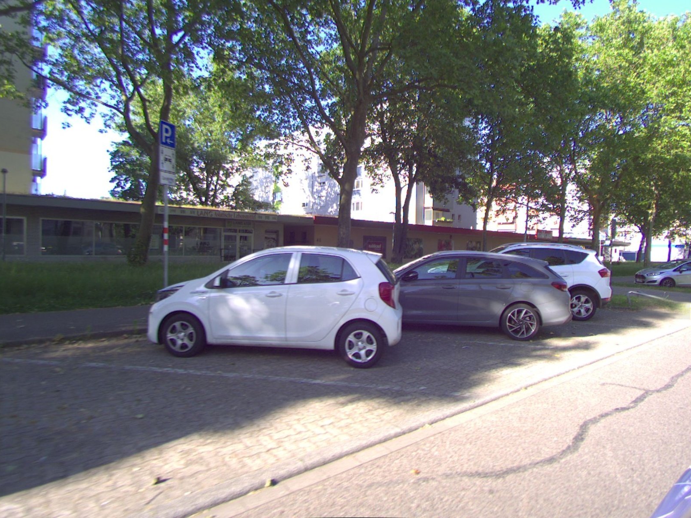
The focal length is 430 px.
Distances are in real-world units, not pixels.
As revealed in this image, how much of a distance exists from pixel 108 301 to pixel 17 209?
18.3m

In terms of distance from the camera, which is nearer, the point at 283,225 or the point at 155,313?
the point at 155,313

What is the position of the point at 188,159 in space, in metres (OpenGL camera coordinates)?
(-16.16, 9.97, -44.82)

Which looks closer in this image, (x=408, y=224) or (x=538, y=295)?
(x=538, y=295)

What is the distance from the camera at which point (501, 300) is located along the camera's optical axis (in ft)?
24.2

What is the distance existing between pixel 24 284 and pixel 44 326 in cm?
408

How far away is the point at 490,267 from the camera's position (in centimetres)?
862

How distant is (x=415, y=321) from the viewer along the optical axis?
25.8ft

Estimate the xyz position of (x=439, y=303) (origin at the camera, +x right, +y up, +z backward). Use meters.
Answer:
(1.67, -0.76, -7.54)

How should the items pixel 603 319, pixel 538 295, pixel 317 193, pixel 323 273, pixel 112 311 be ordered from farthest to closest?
pixel 317 193 → pixel 603 319 → pixel 112 311 → pixel 538 295 → pixel 323 273

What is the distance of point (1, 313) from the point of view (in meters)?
7.82

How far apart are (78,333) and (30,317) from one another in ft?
5.41

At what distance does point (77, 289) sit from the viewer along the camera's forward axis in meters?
9.68

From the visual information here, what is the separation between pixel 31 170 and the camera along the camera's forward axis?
1192 inches

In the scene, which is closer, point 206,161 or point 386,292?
point 386,292

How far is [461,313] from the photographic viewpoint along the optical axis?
752 centimetres

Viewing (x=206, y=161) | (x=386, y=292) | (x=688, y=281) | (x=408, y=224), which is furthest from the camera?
(x=206, y=161)

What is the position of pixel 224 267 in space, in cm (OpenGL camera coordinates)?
(-161, -11, -581)

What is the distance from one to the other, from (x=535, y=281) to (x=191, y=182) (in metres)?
44.3

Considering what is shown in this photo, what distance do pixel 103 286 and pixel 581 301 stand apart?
10.9 meters

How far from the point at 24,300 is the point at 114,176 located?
176 ft

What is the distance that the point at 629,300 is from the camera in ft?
39.2

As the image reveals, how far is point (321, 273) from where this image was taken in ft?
18.9
